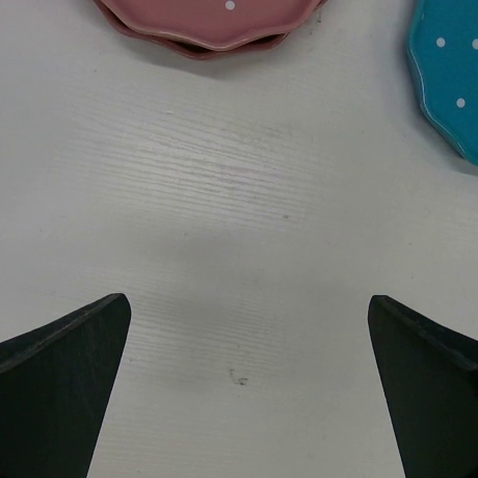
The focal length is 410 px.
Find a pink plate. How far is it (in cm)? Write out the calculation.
Pixel: (216, 25)
Edge pixels: (126, 25), (299, 25)
Apparent span = 299 − 126 = 173 px
Actual span ≈ 10.4 cm
Distance = focal length × actual span ÷ apparent span = 410 × 10.4 ÷ 173 = 24.6 cm
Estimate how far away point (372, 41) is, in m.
0.298
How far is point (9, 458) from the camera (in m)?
0.080
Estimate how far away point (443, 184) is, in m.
0.317
